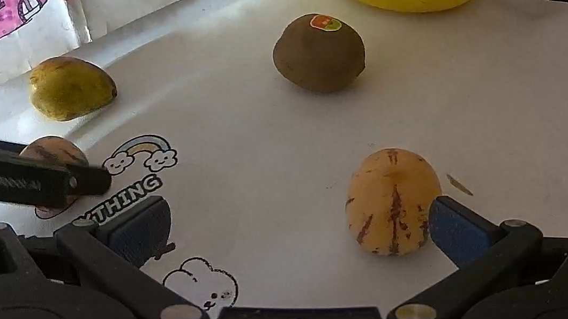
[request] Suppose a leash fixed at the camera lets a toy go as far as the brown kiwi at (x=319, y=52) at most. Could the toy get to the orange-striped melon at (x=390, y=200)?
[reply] yes
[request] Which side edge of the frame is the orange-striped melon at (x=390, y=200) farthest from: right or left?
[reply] left
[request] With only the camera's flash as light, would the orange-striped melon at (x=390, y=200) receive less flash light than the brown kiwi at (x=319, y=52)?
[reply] no
